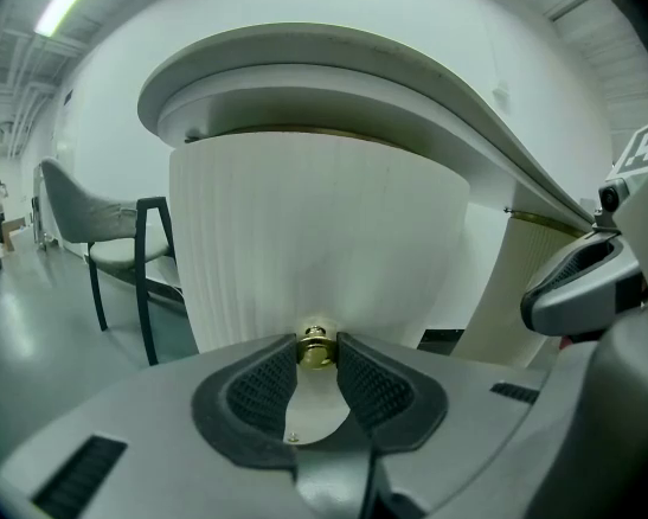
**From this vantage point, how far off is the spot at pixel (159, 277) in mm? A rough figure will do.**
885

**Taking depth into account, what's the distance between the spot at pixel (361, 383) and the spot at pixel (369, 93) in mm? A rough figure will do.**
164

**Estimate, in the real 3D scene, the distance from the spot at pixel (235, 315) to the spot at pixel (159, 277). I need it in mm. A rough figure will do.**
1246

